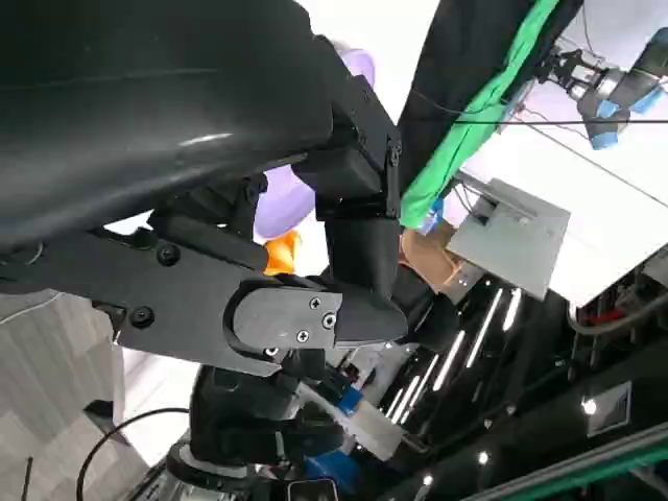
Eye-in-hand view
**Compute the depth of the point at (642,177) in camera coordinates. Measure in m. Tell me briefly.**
Approximately 1.89 m.

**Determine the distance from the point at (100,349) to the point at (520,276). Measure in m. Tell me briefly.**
Roughly 1.62 m in a straight line.

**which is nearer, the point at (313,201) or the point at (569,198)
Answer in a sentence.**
The closer one is the point at (313,201).

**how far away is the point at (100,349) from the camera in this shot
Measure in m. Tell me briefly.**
Roughly 1.65 m from the viewpoint.

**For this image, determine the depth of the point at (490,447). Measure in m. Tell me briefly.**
Estimated at 4.31 m.

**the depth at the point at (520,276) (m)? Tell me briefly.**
Close to 1.34 m.

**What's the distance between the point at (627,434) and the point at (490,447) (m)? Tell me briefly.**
~1.61 m

